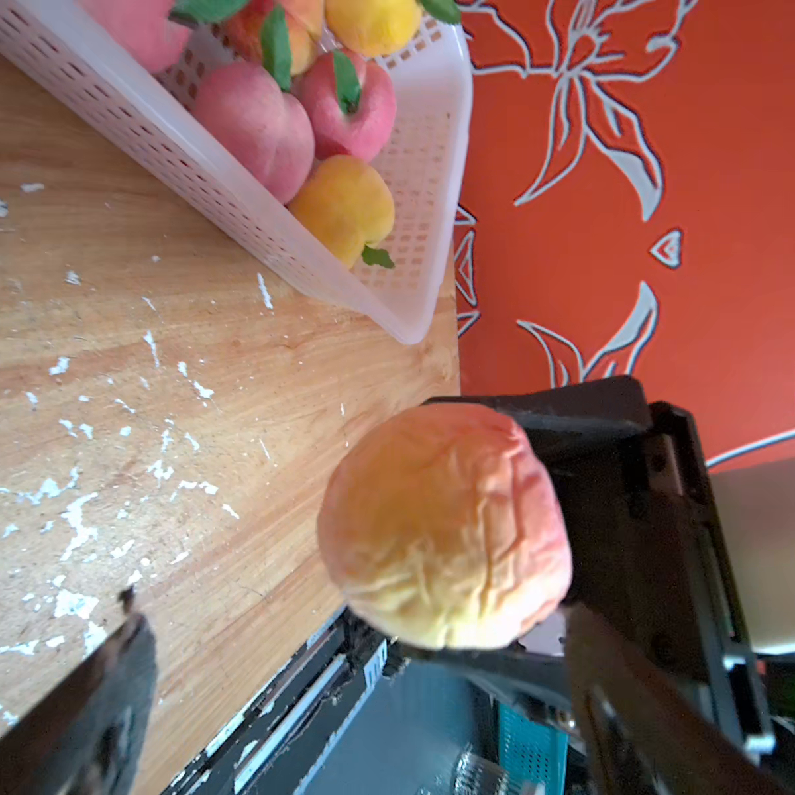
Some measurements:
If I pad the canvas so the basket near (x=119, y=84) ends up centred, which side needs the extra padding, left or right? left
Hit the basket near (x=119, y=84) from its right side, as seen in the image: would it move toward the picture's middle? no
